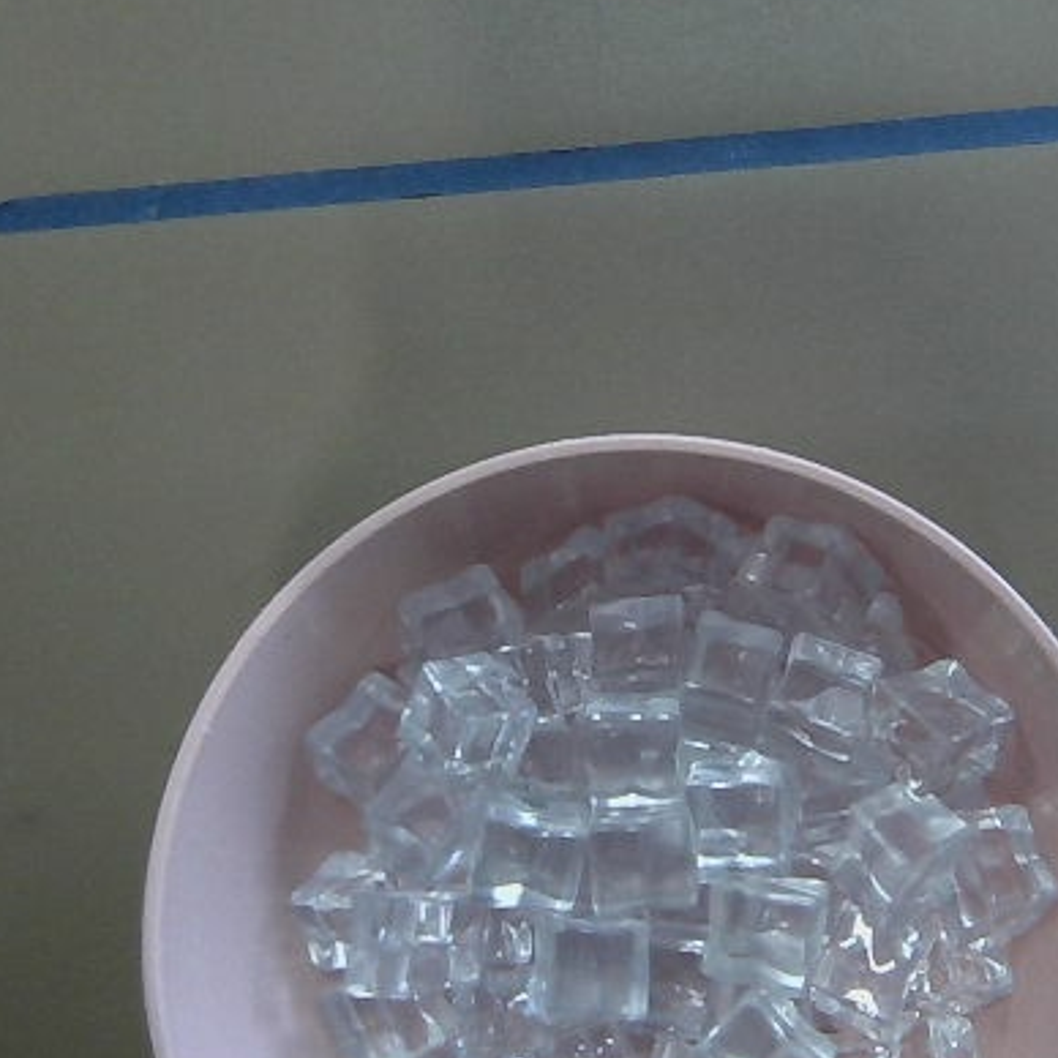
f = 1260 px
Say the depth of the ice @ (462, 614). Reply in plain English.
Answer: The ice @ (462, 614) sits about 307 millimetres away.
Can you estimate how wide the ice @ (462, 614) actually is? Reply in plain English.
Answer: 18 millimetres wide.
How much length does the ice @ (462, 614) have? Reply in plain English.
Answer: I'd put the ice @ (462, 614) at 27 millimetres.
